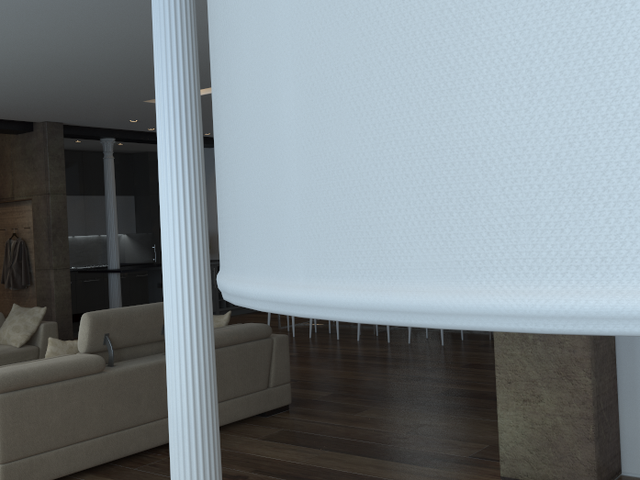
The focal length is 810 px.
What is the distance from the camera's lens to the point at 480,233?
33 centimetres

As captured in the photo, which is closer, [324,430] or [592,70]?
[592,70]

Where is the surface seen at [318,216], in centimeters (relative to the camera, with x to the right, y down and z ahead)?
(0, -1, 39)

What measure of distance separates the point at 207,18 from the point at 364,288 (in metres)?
5.92

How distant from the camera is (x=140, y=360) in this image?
17.4 ft

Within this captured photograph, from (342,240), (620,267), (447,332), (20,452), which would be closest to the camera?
(620,267)

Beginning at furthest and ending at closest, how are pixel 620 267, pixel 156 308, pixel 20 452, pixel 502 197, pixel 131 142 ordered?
pixel 131 142 → pixel 156 308 → pixel 20 452 → pixel 502 197 → pixel 620 267

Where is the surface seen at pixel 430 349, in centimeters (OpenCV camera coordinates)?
(122, 121, 915)

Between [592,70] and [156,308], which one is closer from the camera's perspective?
[592,70]

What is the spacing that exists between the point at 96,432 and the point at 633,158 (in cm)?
488

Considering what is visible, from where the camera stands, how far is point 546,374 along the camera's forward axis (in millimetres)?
4294

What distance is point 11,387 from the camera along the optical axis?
4.35 meters

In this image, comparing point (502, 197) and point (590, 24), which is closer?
point (590, 24)

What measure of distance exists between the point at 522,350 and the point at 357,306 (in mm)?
4161

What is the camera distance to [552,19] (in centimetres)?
31

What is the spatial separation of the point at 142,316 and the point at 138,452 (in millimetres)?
871

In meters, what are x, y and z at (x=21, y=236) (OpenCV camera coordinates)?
(-4.18, -0.05, 11.19)

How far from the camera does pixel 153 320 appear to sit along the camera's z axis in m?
5.43

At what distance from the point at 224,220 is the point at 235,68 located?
0.10 metres

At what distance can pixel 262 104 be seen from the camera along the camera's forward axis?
17.1 inches

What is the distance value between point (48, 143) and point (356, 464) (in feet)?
24.3

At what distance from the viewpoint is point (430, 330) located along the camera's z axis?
1068 cm

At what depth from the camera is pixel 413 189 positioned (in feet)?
1.15
